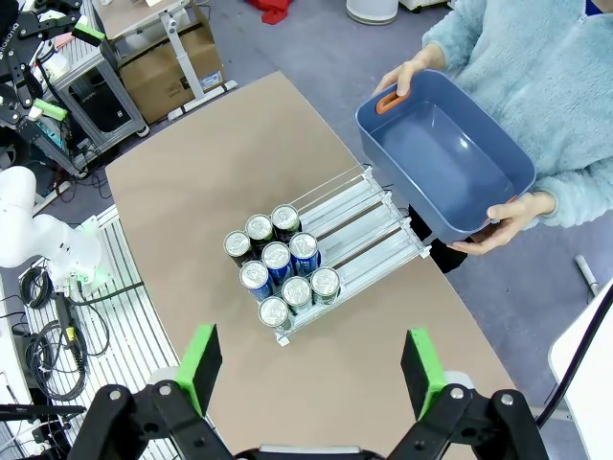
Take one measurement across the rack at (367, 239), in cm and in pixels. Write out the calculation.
Real size ≈ 25.9 cm
Opposite edges: (294, 200), (354, 295)
Size in the image = √((354 - 294)² + (295 - 200)²) = 112 px
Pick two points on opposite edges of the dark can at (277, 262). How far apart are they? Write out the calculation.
Real size ≈ 4.4 cm
Opposite edges: (267, 268), (289, 256)
Size in the image = √((289 - 267)² + (268 - 256)²) = 25 px
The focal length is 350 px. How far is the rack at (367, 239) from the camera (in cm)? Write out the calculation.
Distance = focal length × real size / size in the image = 350 × 25.9 / 112 = 80.9 cm
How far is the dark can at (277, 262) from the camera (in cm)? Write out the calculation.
Distance = focal length × real size / size in the image = 350 × 4.4 / 25 = 61.6 cm
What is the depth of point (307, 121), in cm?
88.0
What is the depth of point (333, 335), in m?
0.697
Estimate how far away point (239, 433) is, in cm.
63.7
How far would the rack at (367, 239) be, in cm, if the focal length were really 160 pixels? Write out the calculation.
Distance = focal length × real size / size in the image = 160 × 25.9 / 112 = 37.0 cm
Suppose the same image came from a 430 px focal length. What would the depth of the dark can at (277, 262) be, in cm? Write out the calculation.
Distance = focal length × real size / size in the image = 430 × 4.4 / 25 = 75.7 cm
